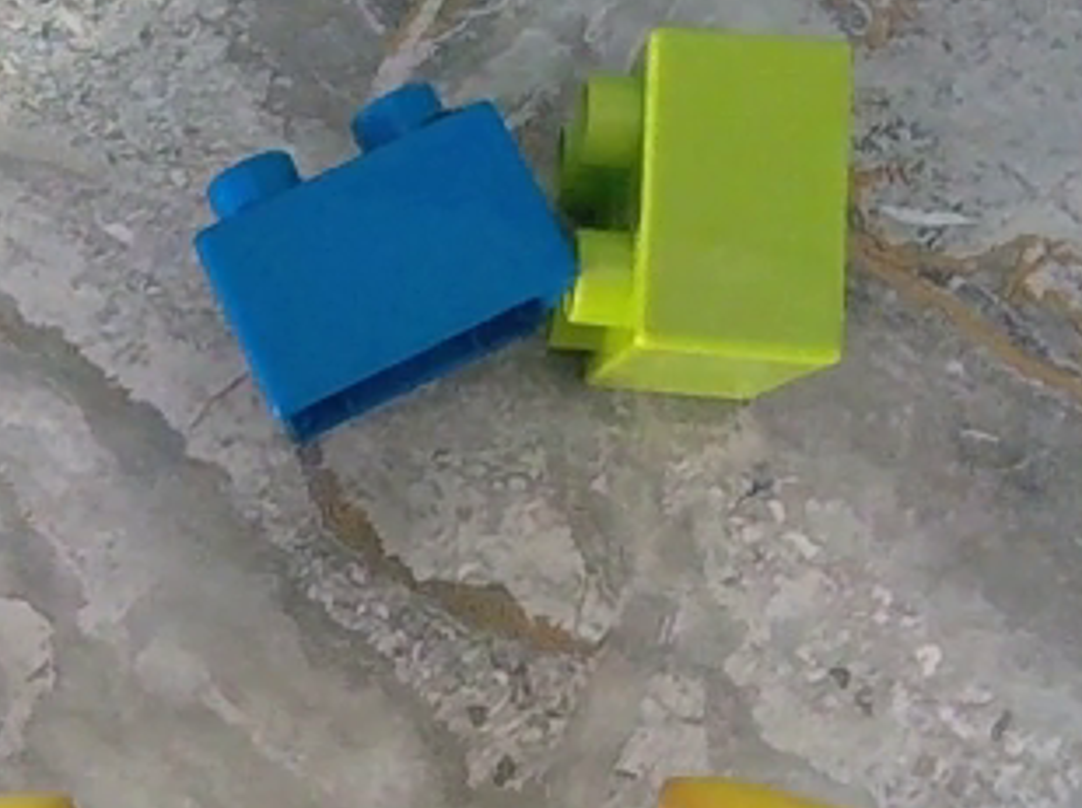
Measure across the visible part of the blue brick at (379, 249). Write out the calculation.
True size ≈ 3.2 cm
Edge pixels: (229, 322), (535, 174)
Size in the image = √((535 - 229)² + (322 - 174)²) = 340 px
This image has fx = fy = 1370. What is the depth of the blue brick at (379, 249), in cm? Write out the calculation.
Depth = focal length × true size / size in the image = 1370 × 3.2 / 340 = 12.9 cm
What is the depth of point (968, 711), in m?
0.151
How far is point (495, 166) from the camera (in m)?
0.129
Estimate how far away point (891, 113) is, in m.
0.162
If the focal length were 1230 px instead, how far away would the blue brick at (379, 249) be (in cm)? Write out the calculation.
Depth = focal length × true size / size in the image = 1230 × 3.2 / 340 = 11.6 cm
